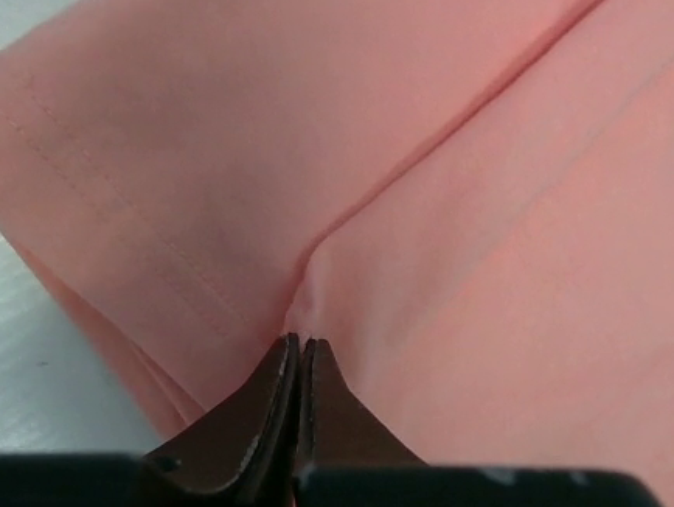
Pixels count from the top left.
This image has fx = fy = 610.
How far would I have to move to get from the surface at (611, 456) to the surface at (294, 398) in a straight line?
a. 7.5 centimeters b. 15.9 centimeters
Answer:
b. 15.9 centimeters
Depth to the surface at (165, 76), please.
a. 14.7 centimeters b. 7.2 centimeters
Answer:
a. 14.7 centimeters
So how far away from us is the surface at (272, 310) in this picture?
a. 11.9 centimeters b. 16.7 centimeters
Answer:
b. 16.7 centimeters
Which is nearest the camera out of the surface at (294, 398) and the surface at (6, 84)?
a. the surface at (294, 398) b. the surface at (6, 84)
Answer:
a. the surface at (294, 398)
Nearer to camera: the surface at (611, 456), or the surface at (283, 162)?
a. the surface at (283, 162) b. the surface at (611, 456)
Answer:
a. the surface at (283, 162)
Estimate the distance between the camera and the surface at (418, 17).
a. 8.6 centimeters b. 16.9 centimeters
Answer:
b. 16.9 centimeters
